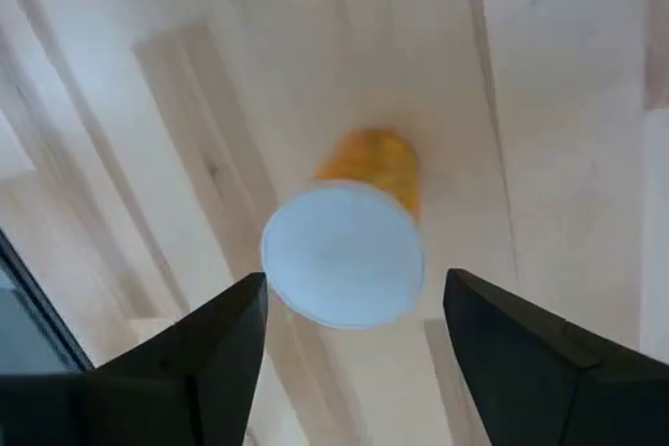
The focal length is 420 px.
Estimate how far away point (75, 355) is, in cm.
28.9
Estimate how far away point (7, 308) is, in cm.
183.9
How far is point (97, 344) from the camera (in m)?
0.28
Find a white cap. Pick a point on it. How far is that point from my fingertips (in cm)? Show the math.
Where the fingertips would meet: at (358, 289), depth ≈ 10.9 cm
White cap: at (342, 252), depth ≈ 11.0 cm
Forward = object depth − fingertip depth = 11.0 − 10.9 = 0.1 cm
Right of the fingertips ≈ -0.4 cm
Down from the fingertips ≈ -1.0 cm
Straight-line distance = √(forward² + right² + down²) = √(0.1² + (-0.4)² + (-1.0)²) = 1.1 cm
